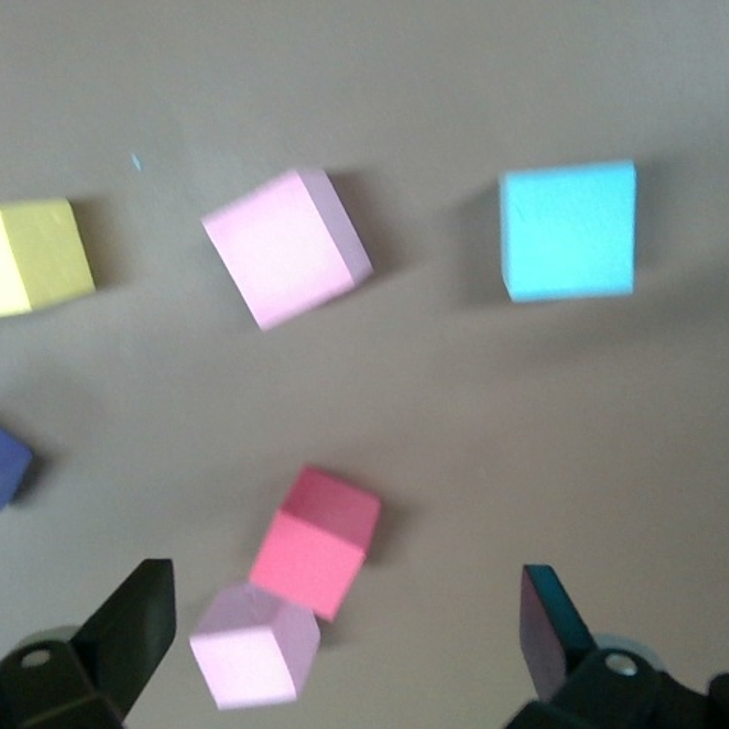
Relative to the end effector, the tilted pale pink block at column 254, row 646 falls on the left.
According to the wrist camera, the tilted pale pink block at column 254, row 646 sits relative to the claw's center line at 14.3 centimeters down.
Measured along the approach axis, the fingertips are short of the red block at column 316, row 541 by 19.1 centimeters.
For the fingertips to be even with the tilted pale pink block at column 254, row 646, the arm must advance 21.8 centimeters.
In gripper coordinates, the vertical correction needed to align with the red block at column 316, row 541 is 5.9 centimeters down.
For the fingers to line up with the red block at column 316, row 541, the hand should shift 3.2 centimeters to the left.
